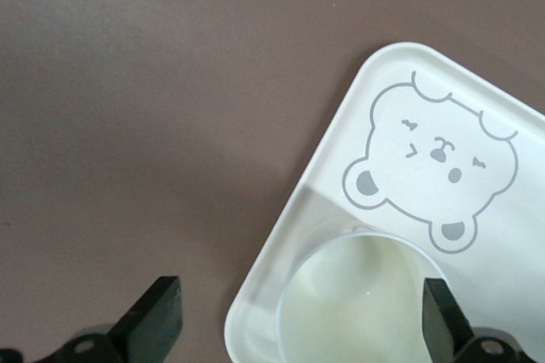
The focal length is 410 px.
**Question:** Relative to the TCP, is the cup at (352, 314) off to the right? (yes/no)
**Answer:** Yes

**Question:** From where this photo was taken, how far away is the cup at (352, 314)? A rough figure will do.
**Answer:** About 0.24 metres

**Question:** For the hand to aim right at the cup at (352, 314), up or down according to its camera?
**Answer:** Down

